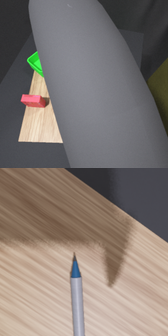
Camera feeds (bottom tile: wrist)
Find the distance between the point at column 131, row 220 and the pen seen at column 78, row 323.
roughly 85 mm
What's the distance to the pen seen at column 78, row 323 from the camera position?
roughly 199 mm
Estimate, in the real 3D scene, the distance from the point at column 139, row 186 to the point at column 83, row 271.
roughly 73 mm
please estimate depth for the point at column 51, row 265
roughly 202 mm
What is the true 3D distance from the point at column 106, row 221 to the point at column 24, row 238?
roughly 61 mm
Distance of the point at column 131, row 220 from the lens?
roughly 199 mm
